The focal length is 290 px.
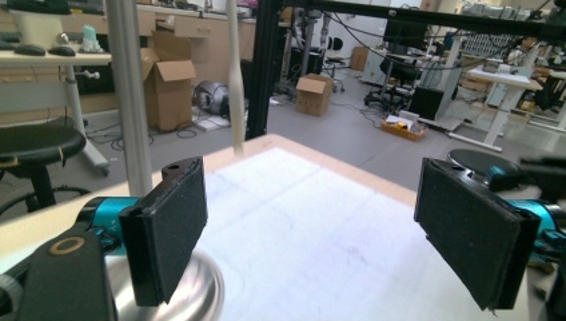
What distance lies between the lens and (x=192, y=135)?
7.262ft

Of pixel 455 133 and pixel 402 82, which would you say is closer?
pixel 455 133

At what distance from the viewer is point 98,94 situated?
2315mm

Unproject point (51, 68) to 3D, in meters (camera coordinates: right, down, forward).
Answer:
(-1.391, -0.549, 1.724)

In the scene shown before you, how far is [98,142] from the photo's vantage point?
6.382 ft

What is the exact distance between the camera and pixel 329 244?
419mm

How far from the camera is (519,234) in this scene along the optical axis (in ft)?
0.197

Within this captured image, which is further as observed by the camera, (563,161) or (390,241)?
(390,241)

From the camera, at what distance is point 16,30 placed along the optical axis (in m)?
1.418

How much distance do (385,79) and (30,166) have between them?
3.616 m

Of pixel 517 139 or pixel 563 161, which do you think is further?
pixel 517 139

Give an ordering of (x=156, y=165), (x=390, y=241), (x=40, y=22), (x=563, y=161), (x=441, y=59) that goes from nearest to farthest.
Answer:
1. (x=563, y=161)
2. (x=390, y=241)
3. (x=40, y=22)
4. (x=156, y=165)
5. (x=441, y=59)

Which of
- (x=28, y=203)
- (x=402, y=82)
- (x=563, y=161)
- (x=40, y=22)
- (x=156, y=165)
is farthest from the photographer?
(x=402, y=82)

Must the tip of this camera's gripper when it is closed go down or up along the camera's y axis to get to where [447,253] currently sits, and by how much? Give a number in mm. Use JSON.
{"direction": "down", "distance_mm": 19}

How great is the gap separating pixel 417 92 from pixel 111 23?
11.632ft

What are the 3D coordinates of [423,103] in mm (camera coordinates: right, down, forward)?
(1587, -640, 3257)

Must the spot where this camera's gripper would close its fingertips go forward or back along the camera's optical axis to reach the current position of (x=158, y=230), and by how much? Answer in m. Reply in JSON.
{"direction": "back", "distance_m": 0.048}

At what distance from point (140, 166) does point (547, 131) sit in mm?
5113

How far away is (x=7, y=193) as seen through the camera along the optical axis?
1363mm

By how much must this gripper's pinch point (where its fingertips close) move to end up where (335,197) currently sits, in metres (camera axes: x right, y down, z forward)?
(0.087, 0.060, 0.419)

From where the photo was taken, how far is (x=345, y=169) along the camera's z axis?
670 millimetres

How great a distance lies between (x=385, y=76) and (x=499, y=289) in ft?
13.825

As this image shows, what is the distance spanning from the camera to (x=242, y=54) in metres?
3.262

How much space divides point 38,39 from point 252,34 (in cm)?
231.9

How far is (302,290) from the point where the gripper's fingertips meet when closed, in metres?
0.271

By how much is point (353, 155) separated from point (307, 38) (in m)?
1.820

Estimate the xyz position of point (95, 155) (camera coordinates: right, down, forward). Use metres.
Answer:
(-1.107, -0.027, 1.697)
